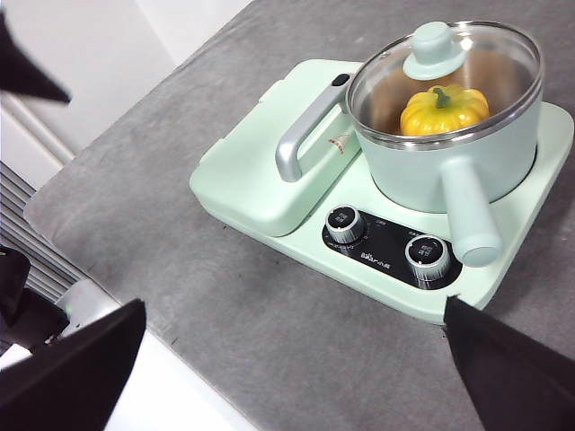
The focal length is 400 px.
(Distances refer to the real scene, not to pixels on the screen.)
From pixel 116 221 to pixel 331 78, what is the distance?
1.301 ft

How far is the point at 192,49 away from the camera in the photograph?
142.4 centimetres

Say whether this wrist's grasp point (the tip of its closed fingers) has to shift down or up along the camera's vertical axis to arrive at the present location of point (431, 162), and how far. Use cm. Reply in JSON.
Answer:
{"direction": "up", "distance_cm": 7.1}

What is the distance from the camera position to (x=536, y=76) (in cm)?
30.7

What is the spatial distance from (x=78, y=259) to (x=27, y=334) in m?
0.144

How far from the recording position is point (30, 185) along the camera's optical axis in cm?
138.6

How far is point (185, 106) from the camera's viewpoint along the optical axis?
0.797 meters

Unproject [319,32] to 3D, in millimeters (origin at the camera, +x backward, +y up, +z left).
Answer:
(-787, 352, -48)

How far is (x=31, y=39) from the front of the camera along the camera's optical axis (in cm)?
123.8

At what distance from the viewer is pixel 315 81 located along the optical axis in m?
0.506

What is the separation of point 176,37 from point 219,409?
1.356m

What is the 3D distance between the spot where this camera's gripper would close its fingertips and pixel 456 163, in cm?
23.5

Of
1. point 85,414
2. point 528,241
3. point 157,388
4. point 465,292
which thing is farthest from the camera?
point 157,388

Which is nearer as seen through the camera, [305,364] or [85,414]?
[85,414]

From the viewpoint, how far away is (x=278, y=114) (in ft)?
1.623

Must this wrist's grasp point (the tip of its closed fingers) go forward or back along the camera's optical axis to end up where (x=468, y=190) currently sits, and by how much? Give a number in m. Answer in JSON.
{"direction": "forward", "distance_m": 0.174}

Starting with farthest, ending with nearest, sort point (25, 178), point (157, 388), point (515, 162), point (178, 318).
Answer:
1. point (25, 178)
2. point (178, 318)
3. point (157, 388)
4. point (515, 162)

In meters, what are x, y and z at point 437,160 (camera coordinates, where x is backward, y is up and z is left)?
(-0.314, 0.042, -0.111)

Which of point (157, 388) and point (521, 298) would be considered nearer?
point (521, 298)

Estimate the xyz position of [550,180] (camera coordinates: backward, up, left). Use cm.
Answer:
(-35.1, 2.9, -22.0)

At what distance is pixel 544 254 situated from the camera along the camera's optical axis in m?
0.363

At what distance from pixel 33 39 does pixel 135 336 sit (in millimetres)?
1468

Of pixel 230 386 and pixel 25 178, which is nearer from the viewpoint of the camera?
pixel 230 386

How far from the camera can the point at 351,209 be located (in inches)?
14.90

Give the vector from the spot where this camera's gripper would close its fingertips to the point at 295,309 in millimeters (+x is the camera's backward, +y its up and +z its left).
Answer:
(-299, -70, 1)

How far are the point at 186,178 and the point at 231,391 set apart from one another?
1.174ft

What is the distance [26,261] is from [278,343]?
1.089 ft
